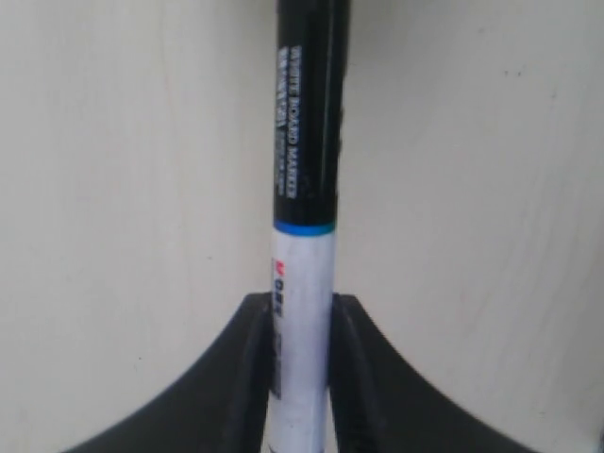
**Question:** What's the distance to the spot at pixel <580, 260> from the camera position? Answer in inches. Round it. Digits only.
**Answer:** 7

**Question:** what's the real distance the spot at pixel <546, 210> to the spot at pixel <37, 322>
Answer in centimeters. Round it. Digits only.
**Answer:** 19

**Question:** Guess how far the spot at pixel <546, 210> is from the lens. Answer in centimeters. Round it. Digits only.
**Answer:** 17

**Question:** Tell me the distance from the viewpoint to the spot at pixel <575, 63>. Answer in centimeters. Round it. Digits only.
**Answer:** 15

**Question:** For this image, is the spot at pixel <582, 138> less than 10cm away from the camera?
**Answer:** no

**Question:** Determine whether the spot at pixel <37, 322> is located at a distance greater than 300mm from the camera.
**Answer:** no

